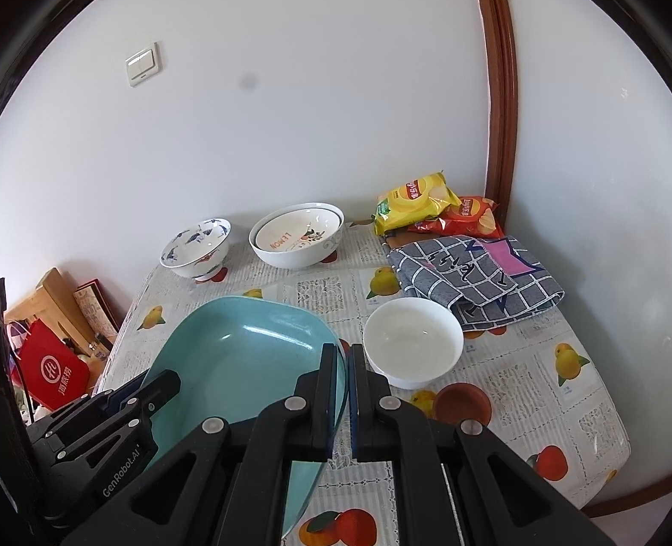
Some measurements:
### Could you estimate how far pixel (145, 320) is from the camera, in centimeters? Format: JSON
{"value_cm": 46}

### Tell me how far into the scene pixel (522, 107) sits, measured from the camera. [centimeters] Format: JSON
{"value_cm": 41}

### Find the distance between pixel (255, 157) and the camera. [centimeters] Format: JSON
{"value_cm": 54}

